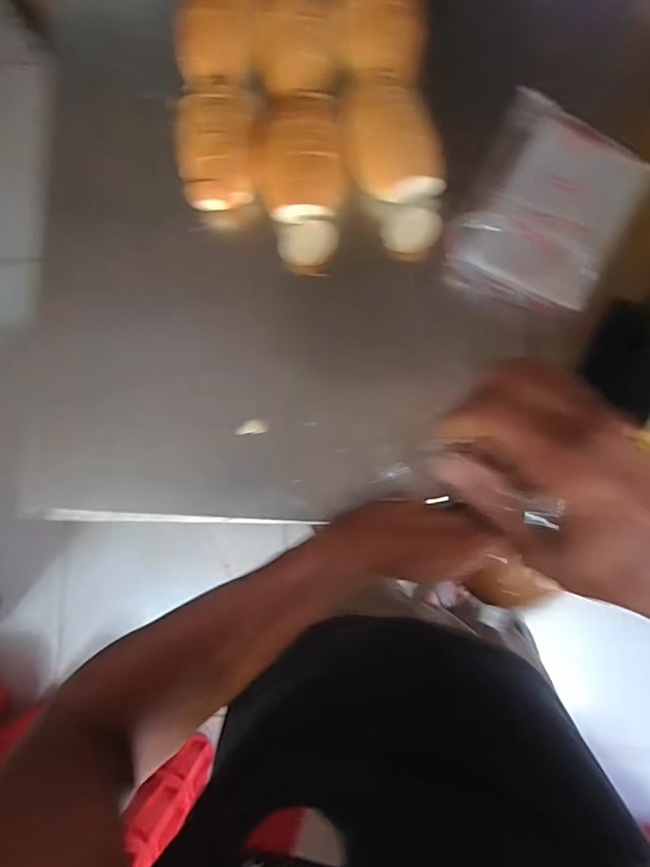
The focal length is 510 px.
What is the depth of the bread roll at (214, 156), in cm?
59.7
